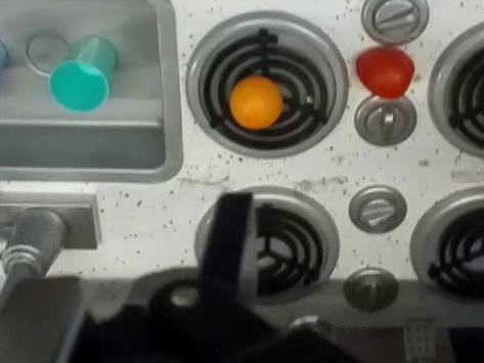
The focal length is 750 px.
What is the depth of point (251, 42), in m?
0.612
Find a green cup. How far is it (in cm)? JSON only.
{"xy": [83, 76], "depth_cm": 63.2}
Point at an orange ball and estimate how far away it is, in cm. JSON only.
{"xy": [256, 94], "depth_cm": 59.8}
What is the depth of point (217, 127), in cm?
64.2
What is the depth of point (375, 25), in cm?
61.0
